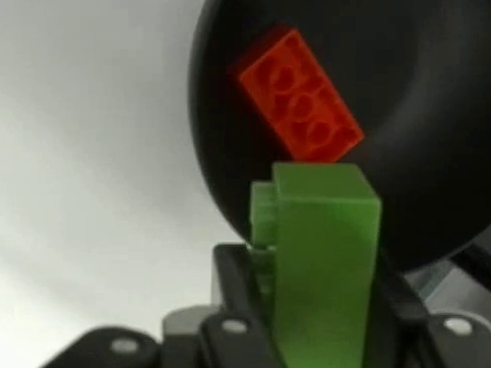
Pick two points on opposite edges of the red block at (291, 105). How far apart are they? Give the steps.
Actual size ≈ 3.3 cm
Edge pixels: (266, 122), (330, 80)
Apparent size = sqrt((330 - 266)^2 + (122 - 80)^2) = 77 px
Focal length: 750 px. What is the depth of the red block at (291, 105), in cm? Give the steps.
Distance = focal length * actual size / apparent size = 750 * 3.3 / 77 = 32.1 cm
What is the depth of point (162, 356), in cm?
12.5
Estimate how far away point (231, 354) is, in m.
0.117
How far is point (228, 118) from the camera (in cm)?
32.2
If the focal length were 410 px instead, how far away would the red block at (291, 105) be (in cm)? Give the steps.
Distance = focal length * actual size / apparent size = 410 * 3.3 / 77 = 17.6 cm
